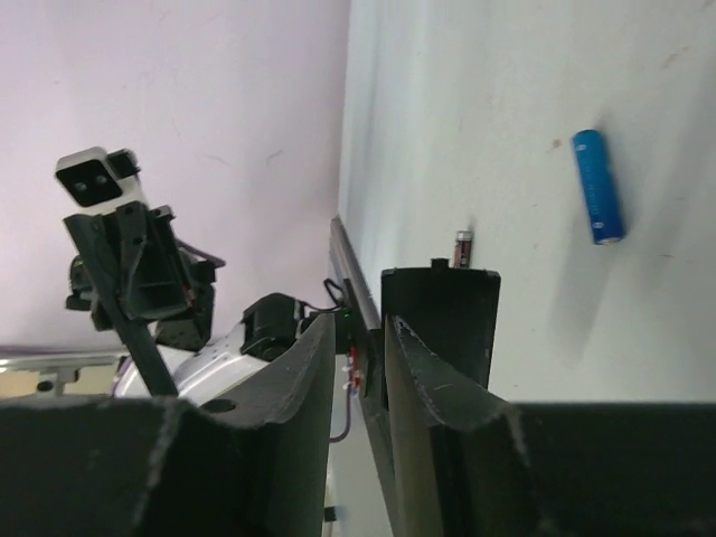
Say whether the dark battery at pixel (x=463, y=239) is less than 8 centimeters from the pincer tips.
No.
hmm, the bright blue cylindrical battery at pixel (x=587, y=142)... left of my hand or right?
Right.
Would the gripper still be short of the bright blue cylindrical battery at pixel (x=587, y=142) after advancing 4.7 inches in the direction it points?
No.
